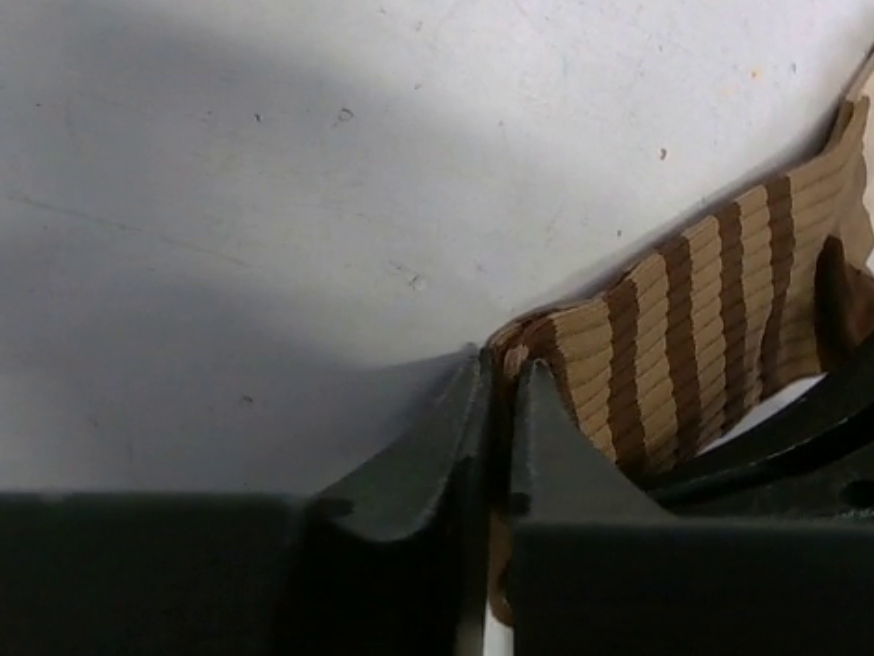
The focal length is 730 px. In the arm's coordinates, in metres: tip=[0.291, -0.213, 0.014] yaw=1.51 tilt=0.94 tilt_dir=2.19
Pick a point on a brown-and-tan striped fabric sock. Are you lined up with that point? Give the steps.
Brown-and-tan striped fabric sock: pixel (754, 300)
Spot straight below the gripper: (483, 362)
Offset right in the image: about 0.099 m
Offset up in the image: about -0.010 m (measured in the arm's xy plane; from this camera angle, the point appears above the landing spot)
Image right, in the arm's axes = (cos(yaw), sin(yaw)) = (cos(1.51), sin(1.51)) = (0.061, 0.998)
Image up, in the arm's axes = (-sin(yaw), cos(yaw)) = (-0.998, 0.061)
Move = offset right * image right + offset up * image up = 0.099 * (0.061, 0.998) + (-0.010) * (-0.998, 0.061) = (0.016, 0.098) m
Target = tip + move = (0.291, -0.213) + (0.016, 0.098) = (0.307, -0.115) m
Distance to move = sqrt(0.016^2 + 0.098^2) = 0.099 m
Lined up (within 0.02 m)? 0.099 >= 0.02, so no
